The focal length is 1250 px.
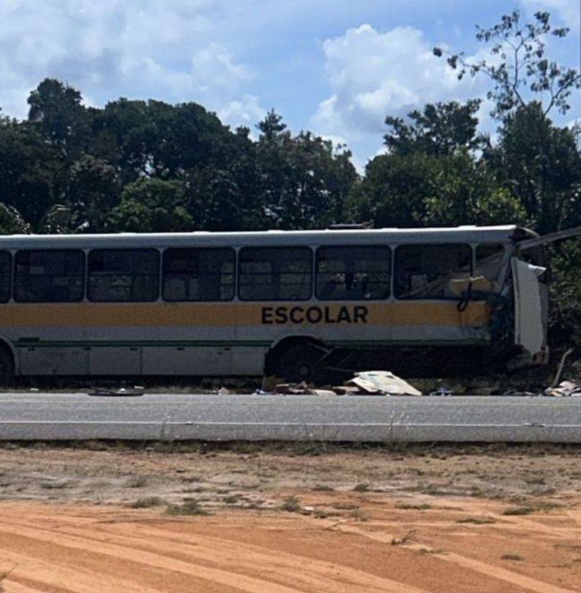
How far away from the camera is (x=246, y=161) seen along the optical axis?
6825 cm

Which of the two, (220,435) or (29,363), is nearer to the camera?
(220,435)

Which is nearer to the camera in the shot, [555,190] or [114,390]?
[114,390]

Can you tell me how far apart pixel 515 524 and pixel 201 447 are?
399 cm

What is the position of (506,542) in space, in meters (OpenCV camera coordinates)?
(1.34, 1.52, 7.77)

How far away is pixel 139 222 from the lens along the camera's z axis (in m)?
53.6

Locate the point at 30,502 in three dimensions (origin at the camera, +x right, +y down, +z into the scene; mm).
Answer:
(-1913, 1516, 9203)

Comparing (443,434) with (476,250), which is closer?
(443,434)

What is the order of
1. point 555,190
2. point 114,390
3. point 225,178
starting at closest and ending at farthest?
point 114,390 → point 555,190 → point 225,178

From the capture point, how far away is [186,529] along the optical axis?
26.2ft

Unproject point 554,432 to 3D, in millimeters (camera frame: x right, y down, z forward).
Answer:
(2486, 1275, 11766)

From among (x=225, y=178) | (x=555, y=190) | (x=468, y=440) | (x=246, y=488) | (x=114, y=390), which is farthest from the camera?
(x=225, y=178)

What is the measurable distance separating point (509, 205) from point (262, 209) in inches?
1006

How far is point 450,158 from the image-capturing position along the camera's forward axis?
54.5m

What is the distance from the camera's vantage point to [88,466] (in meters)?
10.7

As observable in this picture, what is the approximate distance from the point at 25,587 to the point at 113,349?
1565 cm

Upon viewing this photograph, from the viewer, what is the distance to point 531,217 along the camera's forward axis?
50.2 m

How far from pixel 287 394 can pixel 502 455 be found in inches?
243

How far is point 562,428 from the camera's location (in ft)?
38.9

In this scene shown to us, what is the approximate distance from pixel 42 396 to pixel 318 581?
29.6 feet

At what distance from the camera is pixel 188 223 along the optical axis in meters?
58.7

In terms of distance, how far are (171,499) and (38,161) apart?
53924 mm

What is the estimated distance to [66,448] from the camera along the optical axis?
11625 mm
